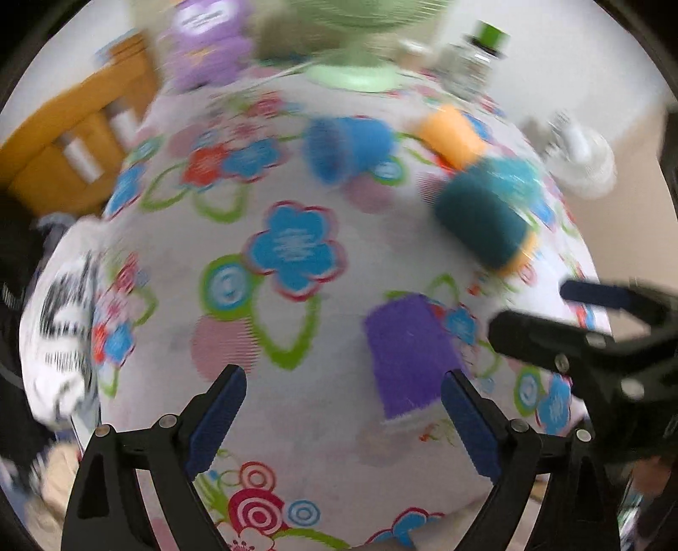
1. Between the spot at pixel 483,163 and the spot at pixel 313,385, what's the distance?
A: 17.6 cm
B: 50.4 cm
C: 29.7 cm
C
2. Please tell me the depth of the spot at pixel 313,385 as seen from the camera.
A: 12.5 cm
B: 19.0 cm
B
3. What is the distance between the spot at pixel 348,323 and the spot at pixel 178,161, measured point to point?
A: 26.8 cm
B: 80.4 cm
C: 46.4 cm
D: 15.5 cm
A
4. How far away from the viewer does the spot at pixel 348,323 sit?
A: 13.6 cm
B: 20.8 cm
B
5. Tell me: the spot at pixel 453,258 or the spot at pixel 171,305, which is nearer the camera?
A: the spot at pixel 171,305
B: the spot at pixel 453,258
A
